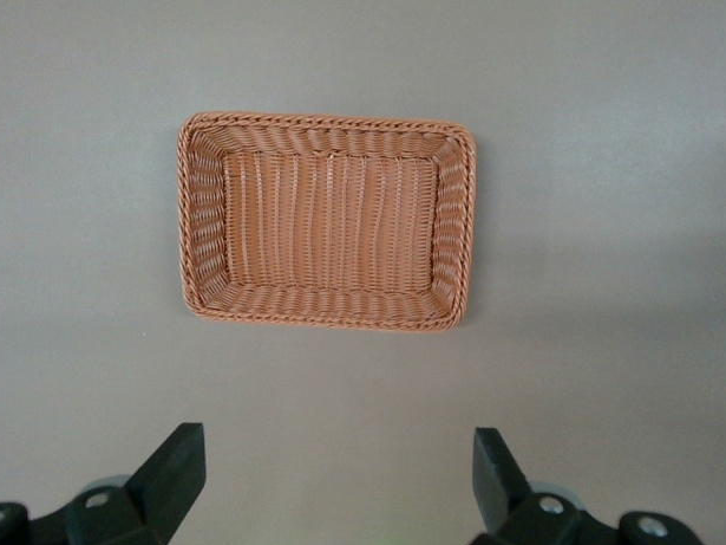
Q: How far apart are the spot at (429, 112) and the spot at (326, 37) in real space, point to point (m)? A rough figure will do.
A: About 0.16m.
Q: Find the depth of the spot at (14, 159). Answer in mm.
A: About 602mm.
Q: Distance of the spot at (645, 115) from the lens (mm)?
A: About 565mm.
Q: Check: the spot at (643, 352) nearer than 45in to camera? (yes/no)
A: Yes.
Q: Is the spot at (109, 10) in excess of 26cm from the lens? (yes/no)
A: Yes.
